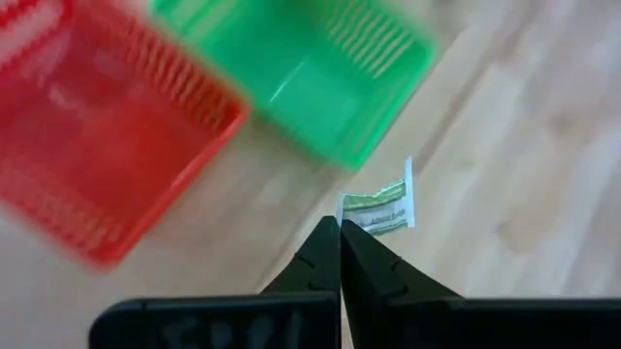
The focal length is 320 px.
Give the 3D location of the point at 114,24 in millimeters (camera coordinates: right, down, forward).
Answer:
(-119, -91, 186)

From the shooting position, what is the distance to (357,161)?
0.19 metres

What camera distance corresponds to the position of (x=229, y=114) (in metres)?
0.19

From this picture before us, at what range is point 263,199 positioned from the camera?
8.96 inches

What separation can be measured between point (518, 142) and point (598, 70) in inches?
6.01

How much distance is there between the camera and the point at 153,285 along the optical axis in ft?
0.66

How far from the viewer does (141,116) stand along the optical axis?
0.21 metres

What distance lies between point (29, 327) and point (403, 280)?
227mm

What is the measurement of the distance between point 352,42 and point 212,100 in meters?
0.12

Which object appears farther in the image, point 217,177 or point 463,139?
point 463,139

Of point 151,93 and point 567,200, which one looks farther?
point 567,200

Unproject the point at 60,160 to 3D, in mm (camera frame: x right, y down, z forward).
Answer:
(-158, -11, 194)

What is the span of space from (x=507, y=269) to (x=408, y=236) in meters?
0.10

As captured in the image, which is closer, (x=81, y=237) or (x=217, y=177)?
(x=81, y=237)

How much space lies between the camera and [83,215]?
0.18m

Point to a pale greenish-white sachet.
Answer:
(381, 209)

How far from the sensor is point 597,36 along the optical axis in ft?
1.16

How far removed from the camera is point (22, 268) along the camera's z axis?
0.604 feet
